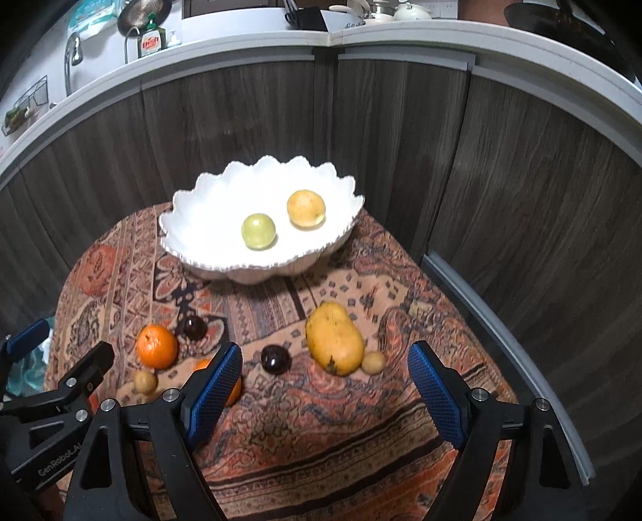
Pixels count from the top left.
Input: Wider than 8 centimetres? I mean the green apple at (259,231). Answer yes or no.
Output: No
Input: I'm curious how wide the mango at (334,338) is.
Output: I'd put it at 4.7 centimetres.
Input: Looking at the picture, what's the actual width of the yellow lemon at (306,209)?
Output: Probably around 5.4 centimetres.
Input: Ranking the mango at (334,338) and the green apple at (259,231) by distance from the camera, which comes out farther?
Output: That would be the green apple.
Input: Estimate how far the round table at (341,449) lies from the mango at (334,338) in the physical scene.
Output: I'd say 10.0 centimetres.
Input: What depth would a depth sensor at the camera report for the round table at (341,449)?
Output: It's about 17.0 centimetres away.
